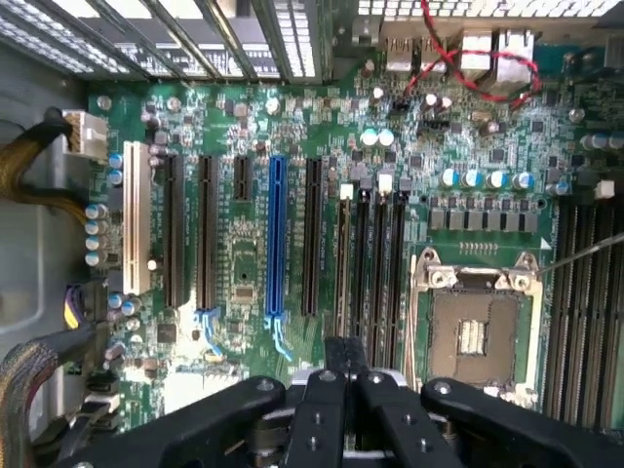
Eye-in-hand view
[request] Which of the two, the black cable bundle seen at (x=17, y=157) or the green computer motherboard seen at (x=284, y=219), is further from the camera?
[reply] The green computer motherboard
